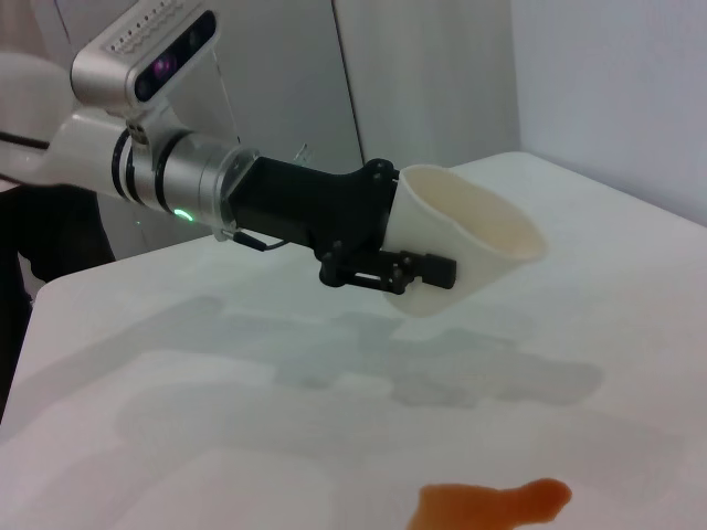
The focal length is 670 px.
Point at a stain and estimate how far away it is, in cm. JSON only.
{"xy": [492, 506], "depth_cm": 36.2}
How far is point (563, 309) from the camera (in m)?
0.52
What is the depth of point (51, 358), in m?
0.58
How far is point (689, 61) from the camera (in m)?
0.58
